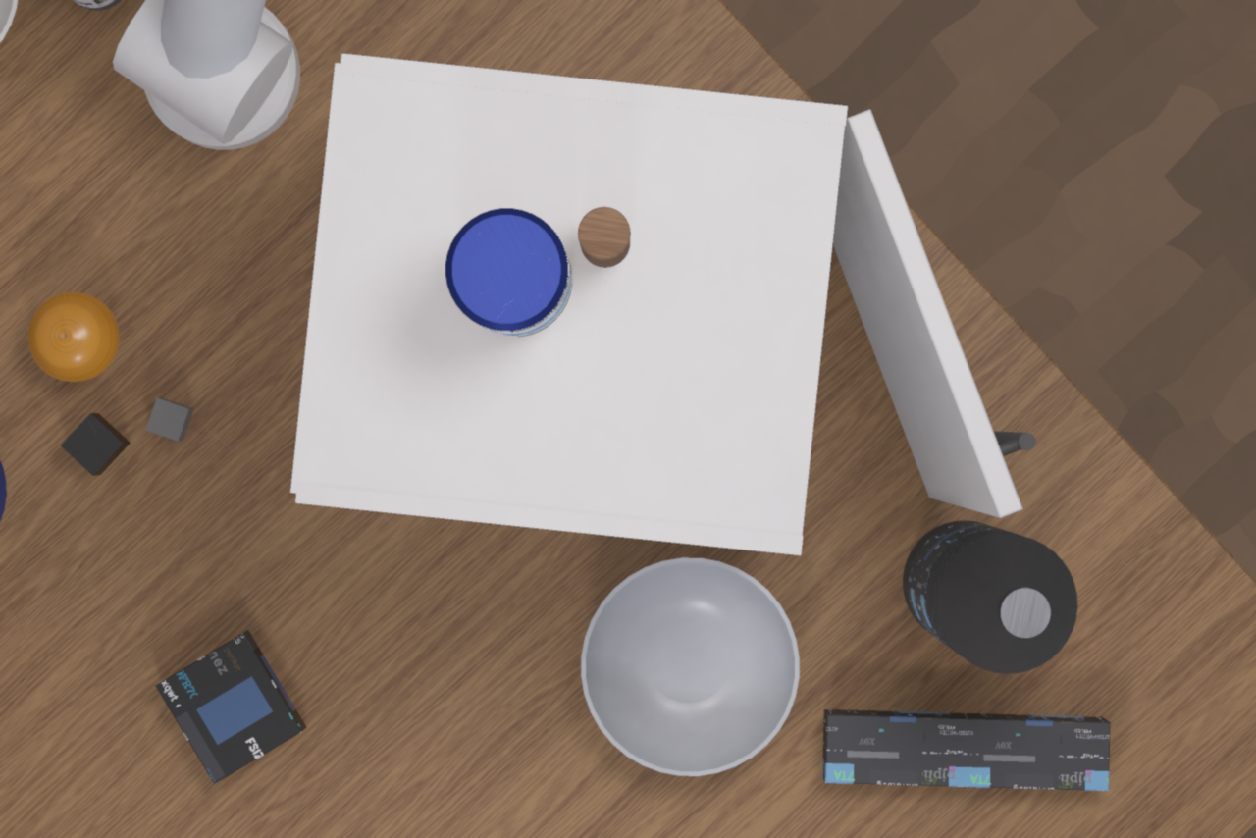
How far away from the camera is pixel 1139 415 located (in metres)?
2.811

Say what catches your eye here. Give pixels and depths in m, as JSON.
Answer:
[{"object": "bowl", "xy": [690, 666], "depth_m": 2.022}, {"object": "box", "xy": [231, 707], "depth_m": 1.998}]

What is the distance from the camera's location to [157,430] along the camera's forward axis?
2001mm

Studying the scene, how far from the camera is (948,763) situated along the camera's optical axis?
1990 millimetres

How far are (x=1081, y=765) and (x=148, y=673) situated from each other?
0.662 meters

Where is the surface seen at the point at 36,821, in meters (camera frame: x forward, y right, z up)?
(2.026, -0.421, -0.287)

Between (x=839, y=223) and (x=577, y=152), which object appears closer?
(x=577, y=152)

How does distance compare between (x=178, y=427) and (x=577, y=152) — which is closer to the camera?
(x=577, y=152)

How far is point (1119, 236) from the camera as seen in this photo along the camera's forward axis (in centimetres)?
281.1

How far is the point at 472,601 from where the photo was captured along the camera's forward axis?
2.025m

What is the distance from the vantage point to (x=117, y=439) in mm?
1994

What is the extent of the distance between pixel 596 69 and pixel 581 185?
0.403 m

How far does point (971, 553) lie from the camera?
1785mm

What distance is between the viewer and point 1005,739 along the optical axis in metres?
1.990

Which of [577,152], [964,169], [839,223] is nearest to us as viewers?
[577,152]

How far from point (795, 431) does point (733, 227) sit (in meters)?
0.123

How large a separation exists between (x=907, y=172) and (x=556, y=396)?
4.053 ft

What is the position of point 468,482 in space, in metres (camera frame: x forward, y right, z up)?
(1.639, -0.092, -0.036)
